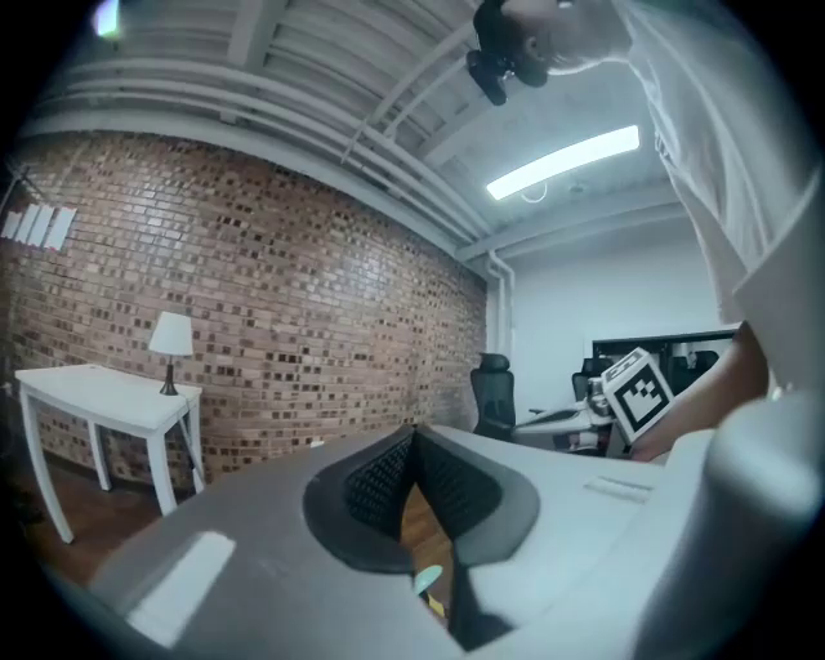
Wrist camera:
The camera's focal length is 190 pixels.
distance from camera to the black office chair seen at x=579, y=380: 60.0 inches
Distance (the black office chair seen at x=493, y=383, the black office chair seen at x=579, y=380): 36.0 inches
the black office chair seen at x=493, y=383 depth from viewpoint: 64.5 inches
